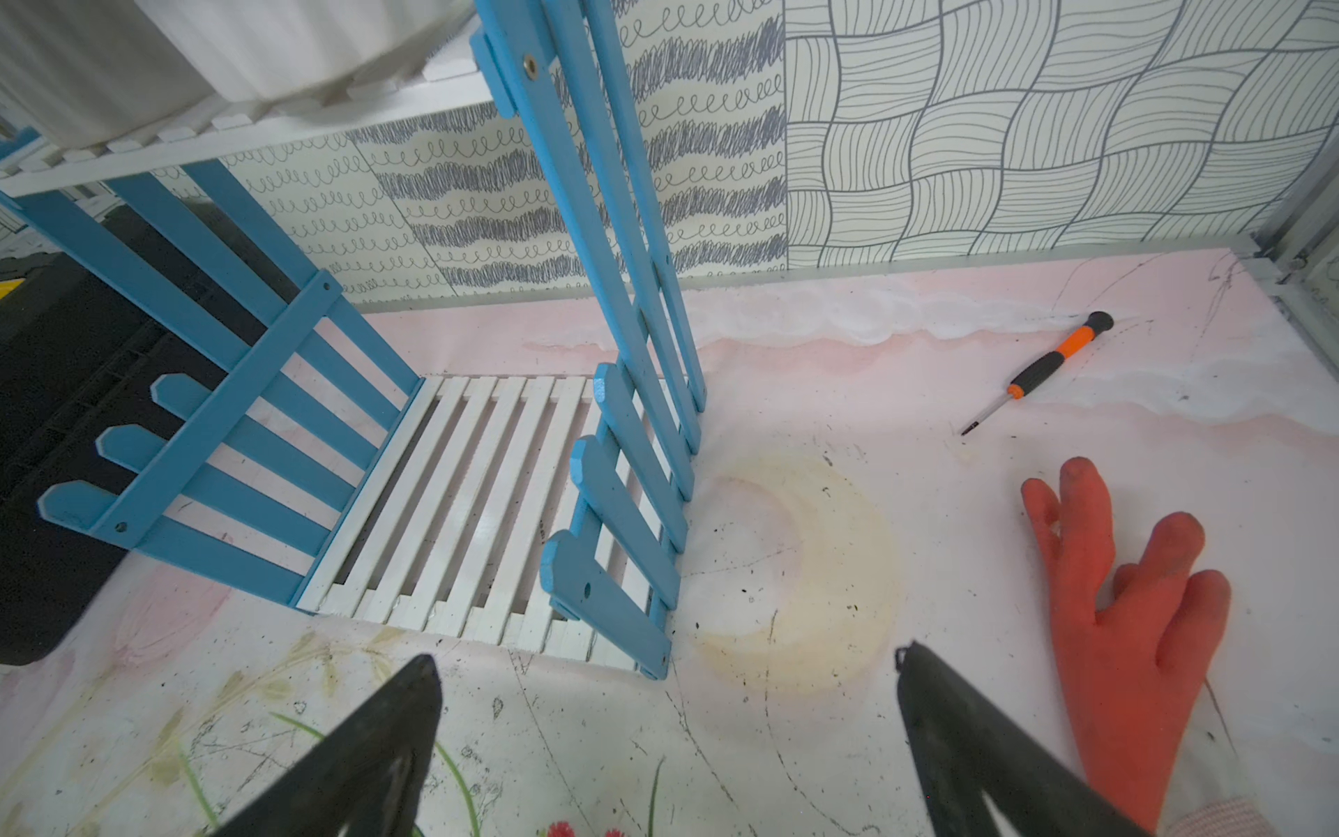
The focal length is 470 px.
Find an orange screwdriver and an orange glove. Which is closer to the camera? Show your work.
Orange screwdriver: at (1043, 370), depth: about 33.2 cm
Orange glove: at (1130, 616), depth: about 22.7 cm
Depths: 22.7 < 33.2
Closer: orange glove
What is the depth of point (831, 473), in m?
0.337
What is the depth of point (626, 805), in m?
0.255
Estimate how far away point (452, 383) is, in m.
0.447
